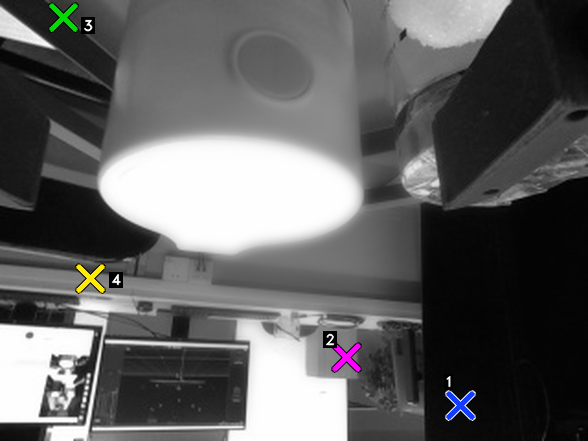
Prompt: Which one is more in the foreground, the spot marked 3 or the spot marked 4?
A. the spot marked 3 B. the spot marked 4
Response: A. the spot marked 3

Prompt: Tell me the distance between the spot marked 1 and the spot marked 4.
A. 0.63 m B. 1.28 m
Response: B. 1.28 m

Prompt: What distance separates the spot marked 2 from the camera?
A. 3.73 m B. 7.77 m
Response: A. 3.73 m

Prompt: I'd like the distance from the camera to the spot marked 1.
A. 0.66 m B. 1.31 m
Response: B. 1.31 m

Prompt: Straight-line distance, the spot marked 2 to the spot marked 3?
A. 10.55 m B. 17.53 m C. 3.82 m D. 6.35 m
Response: C. 3.82 m

